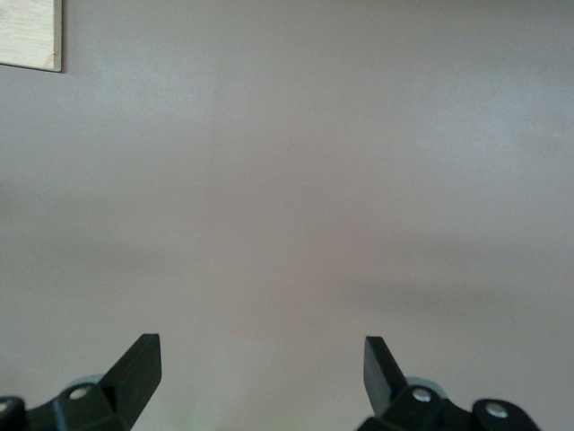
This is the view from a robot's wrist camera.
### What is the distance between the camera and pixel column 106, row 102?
The depth is 20.8 in.

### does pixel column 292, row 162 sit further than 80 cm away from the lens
No

